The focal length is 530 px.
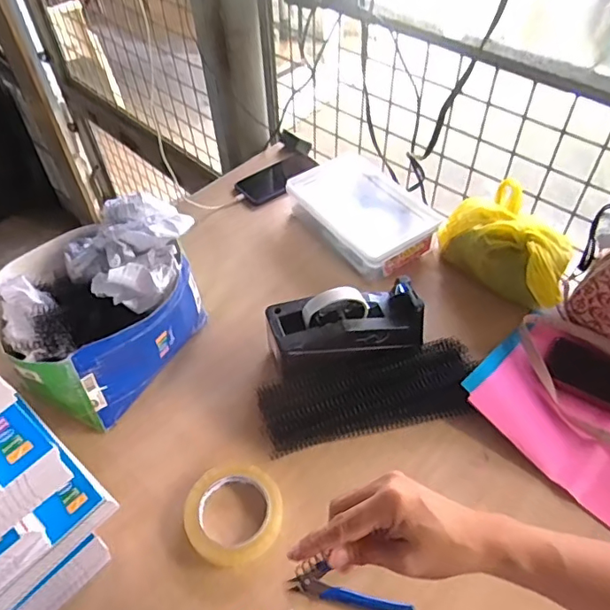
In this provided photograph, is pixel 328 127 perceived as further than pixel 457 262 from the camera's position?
Yes

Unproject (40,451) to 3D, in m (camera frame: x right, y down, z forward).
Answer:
(-0.204, 0.114, 0.406)

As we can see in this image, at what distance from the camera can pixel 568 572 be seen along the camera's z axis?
0.348m

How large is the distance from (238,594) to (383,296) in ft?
1.327

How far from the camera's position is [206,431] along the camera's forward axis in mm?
666

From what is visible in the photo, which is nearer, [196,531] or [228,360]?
[196,531]

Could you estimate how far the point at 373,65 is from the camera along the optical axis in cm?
85.9

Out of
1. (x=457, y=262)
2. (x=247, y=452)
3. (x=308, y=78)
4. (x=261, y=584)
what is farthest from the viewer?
(x=308, y=78)

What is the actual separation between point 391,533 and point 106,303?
1.463 feet

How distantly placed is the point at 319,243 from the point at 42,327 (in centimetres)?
44.7

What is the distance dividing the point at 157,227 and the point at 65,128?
165.5cm

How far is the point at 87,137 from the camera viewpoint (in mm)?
1985

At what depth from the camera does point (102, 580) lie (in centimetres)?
56.1

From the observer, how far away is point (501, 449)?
63.6 centimetres

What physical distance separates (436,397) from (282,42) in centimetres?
70.2

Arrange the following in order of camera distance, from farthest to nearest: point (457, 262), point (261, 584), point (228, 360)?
point (457, 262), point (228, 360), point (261, 584)

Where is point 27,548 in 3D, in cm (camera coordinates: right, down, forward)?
(-24.2, 21.2, 45.7)

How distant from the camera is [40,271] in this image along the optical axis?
70.3 cm

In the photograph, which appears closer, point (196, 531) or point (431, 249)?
point (196, 531)

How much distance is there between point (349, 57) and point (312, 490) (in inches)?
27.05

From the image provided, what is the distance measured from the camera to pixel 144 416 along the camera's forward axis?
0.688 metres

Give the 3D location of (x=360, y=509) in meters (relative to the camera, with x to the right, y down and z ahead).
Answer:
(0.039, 0.142, 0.366)

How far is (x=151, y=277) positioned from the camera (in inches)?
24.94
